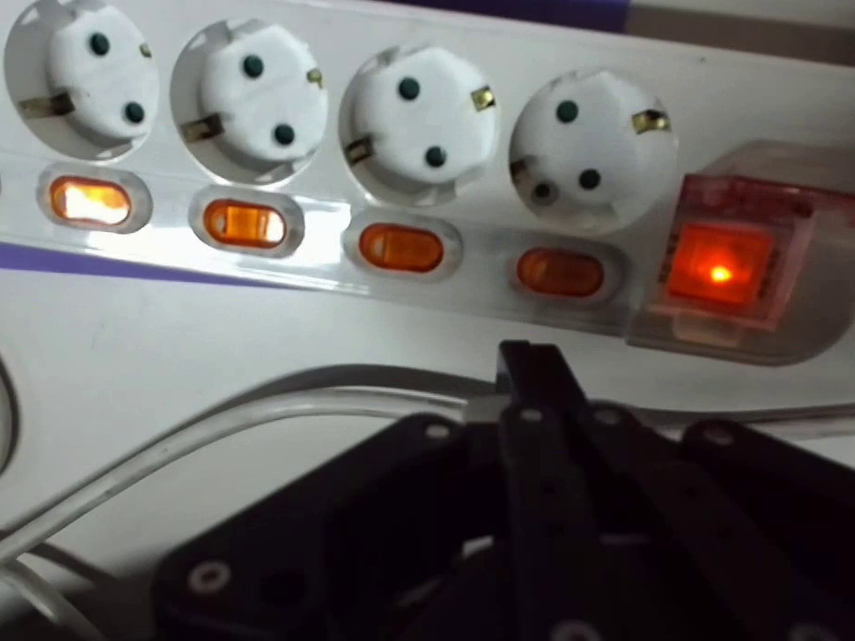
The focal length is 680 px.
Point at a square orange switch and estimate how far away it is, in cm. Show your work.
Position in the image: (724, 250)
Edges: (673, 255), (766, 271)
Apparent size = √((766 − 673)² + (271 − 255)²) = 94 px
Physical size ≈ 2.3 cm
Depth = focal length × physical size ÷ apparent size = 680 × 2.3 ÷ 94 = 16.6 cm
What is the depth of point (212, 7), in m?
0.159
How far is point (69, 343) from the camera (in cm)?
23.9
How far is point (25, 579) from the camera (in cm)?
26.9
